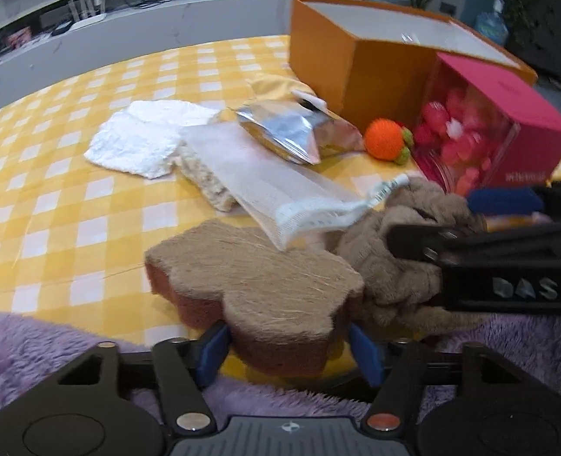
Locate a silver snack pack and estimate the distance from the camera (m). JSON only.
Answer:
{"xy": [288, 134], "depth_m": 0.236}

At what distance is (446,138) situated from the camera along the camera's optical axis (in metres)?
0.274

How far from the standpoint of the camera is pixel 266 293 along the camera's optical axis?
5.13 inches

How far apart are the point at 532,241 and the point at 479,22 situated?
105.63 inches

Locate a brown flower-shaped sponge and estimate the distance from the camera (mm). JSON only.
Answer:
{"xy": [254, 281], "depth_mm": 137}

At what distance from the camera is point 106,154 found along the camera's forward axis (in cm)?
29.0

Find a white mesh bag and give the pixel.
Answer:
(270, 180)

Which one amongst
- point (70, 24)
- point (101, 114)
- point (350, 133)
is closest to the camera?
point (350, 133)

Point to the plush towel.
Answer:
[396,264]

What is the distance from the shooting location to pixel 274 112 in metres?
0.242

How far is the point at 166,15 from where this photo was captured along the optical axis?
4.247 feet

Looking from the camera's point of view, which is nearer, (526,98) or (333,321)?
(333,321)

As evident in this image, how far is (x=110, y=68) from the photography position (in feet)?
1.527

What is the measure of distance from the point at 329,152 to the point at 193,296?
0.209 m

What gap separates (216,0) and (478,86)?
158.5 centimetres

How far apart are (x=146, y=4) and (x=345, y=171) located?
1.737m

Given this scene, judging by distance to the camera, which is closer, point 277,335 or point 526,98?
point 277,335

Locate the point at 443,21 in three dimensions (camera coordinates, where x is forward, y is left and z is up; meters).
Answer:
(0.422, -0.277, 0.363)

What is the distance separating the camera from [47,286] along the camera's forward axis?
0.204 metres

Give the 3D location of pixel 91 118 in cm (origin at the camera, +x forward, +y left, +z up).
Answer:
(35.3, 24.6, 14.7)

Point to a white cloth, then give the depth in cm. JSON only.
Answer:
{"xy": [146, 142], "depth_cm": 28.8}

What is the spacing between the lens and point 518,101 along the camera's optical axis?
0.205 metres
